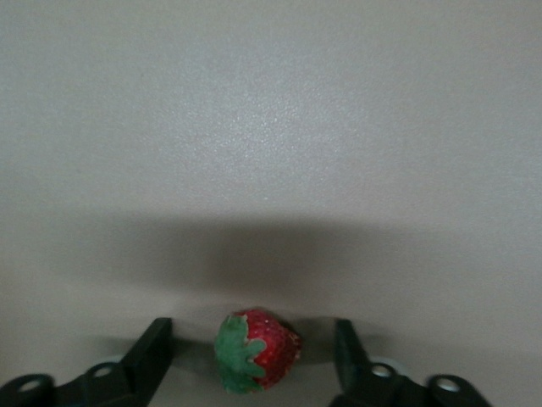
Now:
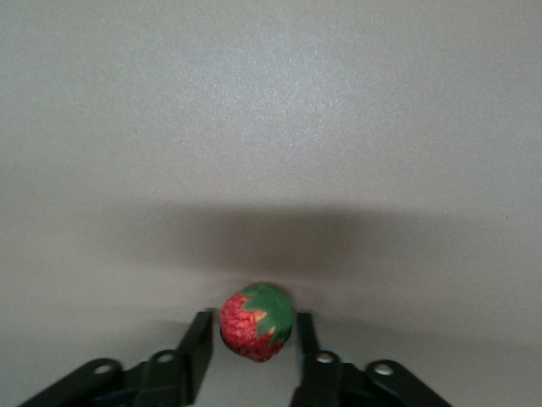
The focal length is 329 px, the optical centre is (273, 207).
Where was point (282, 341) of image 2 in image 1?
moved
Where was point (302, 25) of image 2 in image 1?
[466, 212]
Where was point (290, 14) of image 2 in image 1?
[455, 202]
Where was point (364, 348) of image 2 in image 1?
out of view
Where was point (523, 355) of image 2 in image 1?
out of view
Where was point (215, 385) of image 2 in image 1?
out of view
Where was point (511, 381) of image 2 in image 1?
out of view
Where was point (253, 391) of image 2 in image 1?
out of view
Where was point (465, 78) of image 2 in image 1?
out of view
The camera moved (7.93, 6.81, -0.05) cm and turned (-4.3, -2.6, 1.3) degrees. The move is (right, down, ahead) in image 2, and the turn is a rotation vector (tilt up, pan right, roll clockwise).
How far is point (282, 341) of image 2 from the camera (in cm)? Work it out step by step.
In image 1: it moved, so can't triangulate
Depth by eye ≈ 13.7 cm
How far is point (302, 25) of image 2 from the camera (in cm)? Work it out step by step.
In image 1: (466, 212)
Lens distortion: small
With the camera's turn undone = (466, 212) rotated by (4.3, 2.6, -1.3) degrees = (487, 182)
Shift in x = 487 - 302 = 185 px
Pixels from centre = 487 - 273 = 214 px
Depth = (focal length × move right - pixels from centre × move ahead) / shift = (329 × 7.93 - 214 × (-0.05)) / 185 = (2608.97 - (-10.7)) / 185 = 2619.67 / 185 = 14.2 cm
